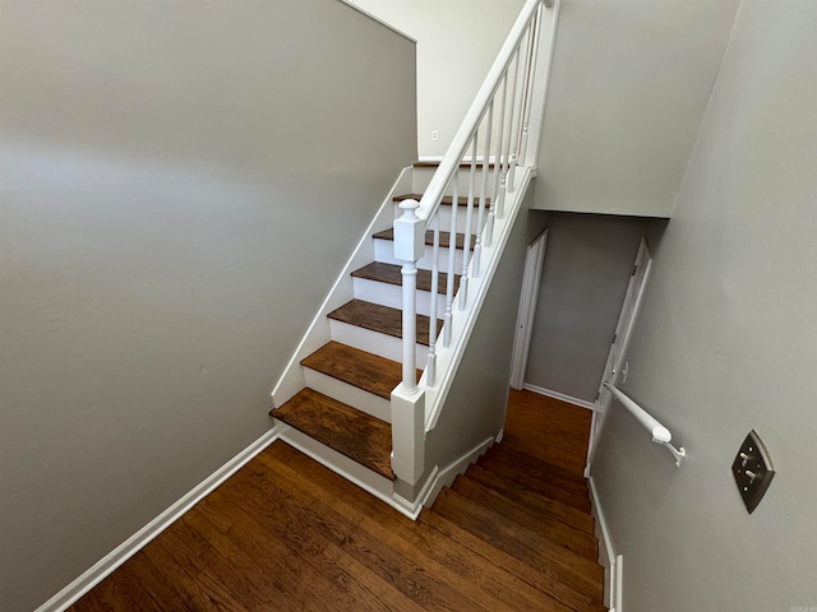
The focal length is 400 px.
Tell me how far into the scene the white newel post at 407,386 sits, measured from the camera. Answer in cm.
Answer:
Somewhere near 169.0 cm.
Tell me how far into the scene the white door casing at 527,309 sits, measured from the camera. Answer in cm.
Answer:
Somewhere near 423.0 cm.
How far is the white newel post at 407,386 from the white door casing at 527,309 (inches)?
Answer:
That's roughly 112.6 in.
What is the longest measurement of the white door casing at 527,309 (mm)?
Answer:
I'd say 1722 mm.
